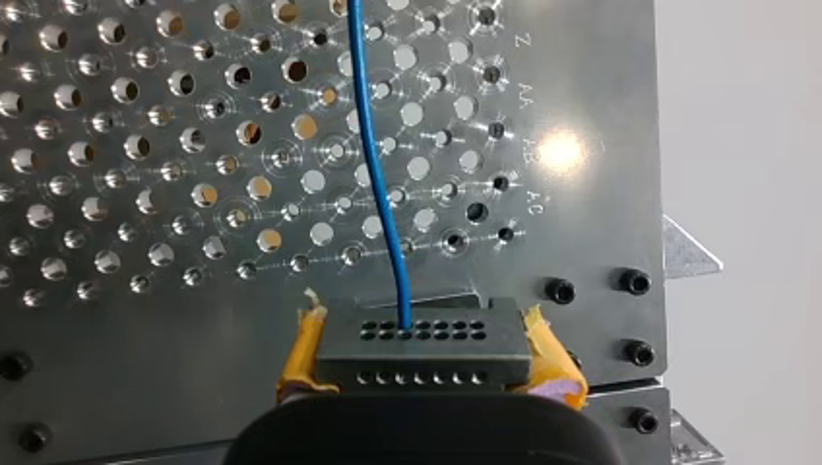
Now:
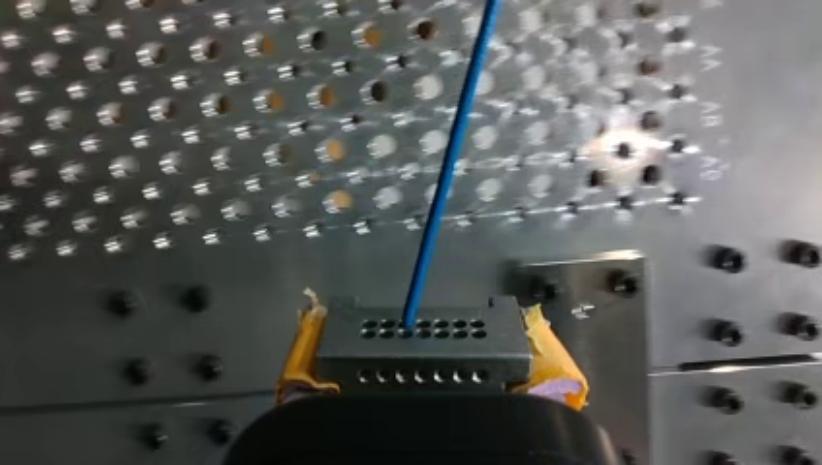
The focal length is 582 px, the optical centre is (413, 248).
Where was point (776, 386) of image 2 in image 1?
[619, 412]
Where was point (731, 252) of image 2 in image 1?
[561, 283]
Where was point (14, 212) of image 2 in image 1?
out of view
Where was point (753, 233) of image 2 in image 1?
[581, 264]
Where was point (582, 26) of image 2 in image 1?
[397, 68]
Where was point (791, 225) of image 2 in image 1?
[615, 255]
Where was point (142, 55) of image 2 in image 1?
out of view
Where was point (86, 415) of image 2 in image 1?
out of view
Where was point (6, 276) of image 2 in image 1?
out of view
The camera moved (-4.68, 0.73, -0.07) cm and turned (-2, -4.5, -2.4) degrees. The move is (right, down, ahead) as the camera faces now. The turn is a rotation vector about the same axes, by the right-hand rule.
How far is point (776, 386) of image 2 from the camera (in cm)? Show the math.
Match in image 1: (619, 412)
Lens distortion: small
With the camera's turn undone = (619, 412) rotated by (2, 4.5, 2.4) degrees = (663, 405)
Disparity in x = 663 − 776 = -113 px
Pixels from centre = 663 − 413 = 250 px
Depth = (focal length × move right − pixels from centre × move ahead) ÷ disparity = (582 × (-4.68) − 250 × (-0.07)) ÷ (-113) = (-2723.76 − (-17.5)) ÷ (-113) = -2706.26 ÷ (-113) = 23.9 cm
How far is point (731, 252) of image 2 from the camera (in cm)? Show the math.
Match in image 1: (561, 283)
Lens distortion: small
With the camera's turn undone = (561, 283) rotated by (2, 4.5, 2.4) degrees = (609, 270)
Disparity in x = 609 − 731 = -122 px
Pixels from centre = 609 − 413 = 196 px
Depth = (focal length × move right − pixels from centre × move ahead) ÷ disparity = (582 × (-4.68) − 196 × (-0.07)) ÷ (-122) = (-2723.76 − (-13.72)) ÷ (-122) = -2710.04 ÷ (-122) = 22.2 cm
